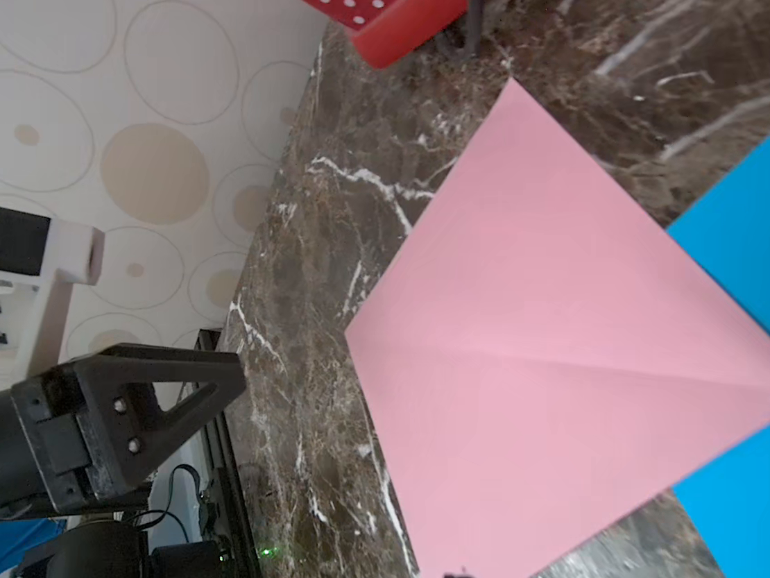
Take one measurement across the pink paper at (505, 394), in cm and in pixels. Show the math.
Physical span ≈ 18.2 cm
Edges: (398, 500), (666, 235)
Span in the image = √((666 - 398)² + (500 - 235)²) = 377 px
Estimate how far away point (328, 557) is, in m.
0.317
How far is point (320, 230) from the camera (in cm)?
38.9
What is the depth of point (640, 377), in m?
0.172
